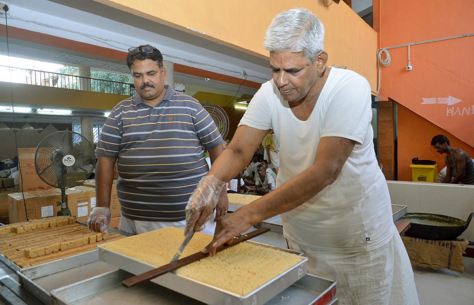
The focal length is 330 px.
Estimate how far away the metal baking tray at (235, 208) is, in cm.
305.7
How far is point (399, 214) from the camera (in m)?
2.971
